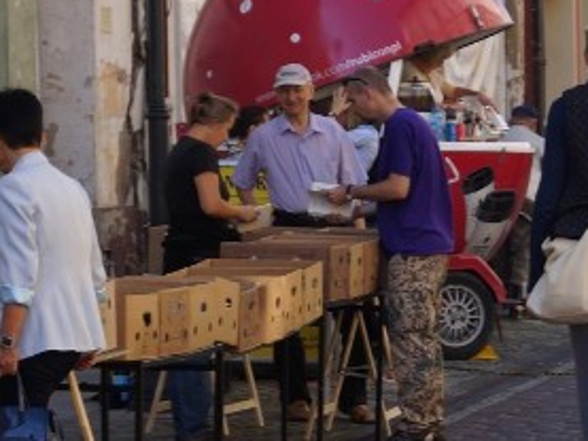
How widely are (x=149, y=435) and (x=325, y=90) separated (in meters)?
5.32

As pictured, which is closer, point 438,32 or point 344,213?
point 344,213

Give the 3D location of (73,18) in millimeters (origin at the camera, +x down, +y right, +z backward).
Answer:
(-1676, -1825, -24630)

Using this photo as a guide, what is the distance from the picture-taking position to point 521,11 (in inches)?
1599

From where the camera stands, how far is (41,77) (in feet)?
80.7

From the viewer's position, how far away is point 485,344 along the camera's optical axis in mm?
19633

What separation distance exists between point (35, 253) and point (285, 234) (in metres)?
5.10

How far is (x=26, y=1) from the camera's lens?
77.1ft

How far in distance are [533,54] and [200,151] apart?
27443 mm

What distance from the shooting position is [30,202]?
31.6 feet

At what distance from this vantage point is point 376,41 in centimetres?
1960

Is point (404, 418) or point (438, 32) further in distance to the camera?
point (438, 32)

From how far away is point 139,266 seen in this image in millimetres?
25273

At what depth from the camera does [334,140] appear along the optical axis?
1556 centimetres

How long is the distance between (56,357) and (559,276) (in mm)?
2215

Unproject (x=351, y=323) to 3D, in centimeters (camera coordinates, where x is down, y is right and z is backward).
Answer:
(53, 29, -1533)

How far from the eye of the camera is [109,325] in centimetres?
1061

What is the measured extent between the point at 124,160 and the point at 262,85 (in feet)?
18.0

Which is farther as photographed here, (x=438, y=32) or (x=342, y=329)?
(x=438, y=32)

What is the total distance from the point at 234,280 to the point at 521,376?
21.5 ft

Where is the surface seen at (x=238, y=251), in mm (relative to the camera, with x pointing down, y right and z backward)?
(144, -259, -13959)
